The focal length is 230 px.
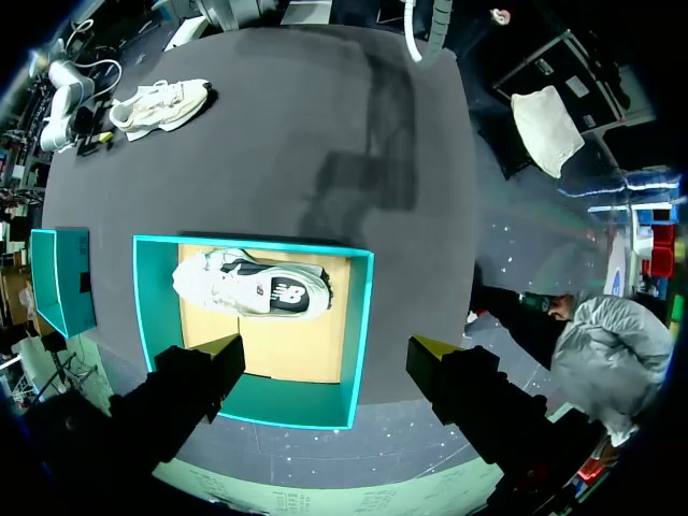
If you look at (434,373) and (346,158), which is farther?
(346,158)

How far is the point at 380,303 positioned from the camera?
43.4 centimetres

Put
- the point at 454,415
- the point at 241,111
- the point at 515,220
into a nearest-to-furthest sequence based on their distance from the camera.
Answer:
the point at 454,415 < the point at 241,111 < the point at 515,220

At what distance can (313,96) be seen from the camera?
395mm

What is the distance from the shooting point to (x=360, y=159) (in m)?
0.413

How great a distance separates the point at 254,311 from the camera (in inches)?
12.89

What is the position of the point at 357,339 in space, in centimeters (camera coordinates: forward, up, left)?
(31.2, -11.8, -3.0)

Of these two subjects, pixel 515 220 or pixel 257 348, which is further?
pixel 515 220

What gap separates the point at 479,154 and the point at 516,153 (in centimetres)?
32.8

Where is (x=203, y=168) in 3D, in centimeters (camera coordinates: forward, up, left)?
(38.9, 18.4, 27.5)

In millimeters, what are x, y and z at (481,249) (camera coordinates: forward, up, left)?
(1192, 44, -886)

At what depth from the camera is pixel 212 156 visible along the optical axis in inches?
15.30

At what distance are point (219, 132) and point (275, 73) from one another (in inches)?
7.49

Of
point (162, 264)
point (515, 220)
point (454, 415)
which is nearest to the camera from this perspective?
point (454, 415)

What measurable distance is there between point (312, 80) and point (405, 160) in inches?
10.93

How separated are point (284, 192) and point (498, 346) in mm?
1737

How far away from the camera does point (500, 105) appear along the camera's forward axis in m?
1.158

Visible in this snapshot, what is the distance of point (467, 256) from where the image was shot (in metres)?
0.445

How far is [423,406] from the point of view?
1226 mm

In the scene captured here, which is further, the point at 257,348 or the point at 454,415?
the point at 257,348

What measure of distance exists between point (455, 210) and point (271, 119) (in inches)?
16.96

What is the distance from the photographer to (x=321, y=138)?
0.404 metres

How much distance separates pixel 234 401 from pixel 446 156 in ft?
2.149
